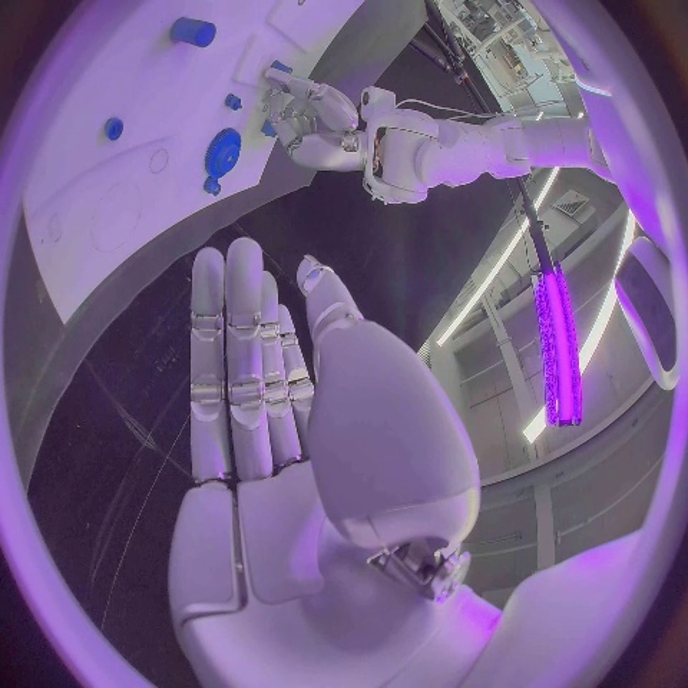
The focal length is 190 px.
The surface at (455, 241) sits 104.3 centimeters from the camera.
The camera is separated from the surface at (493, 353) by 227.1 centimeters.
For the surface at (423, 268) versus the surface at (486, 370), closer to the camera is the surface at (423, 268).
The surface at (460, 255) sits deeper in the scene than the surface at (169, 257), by 85.4 centimeters.
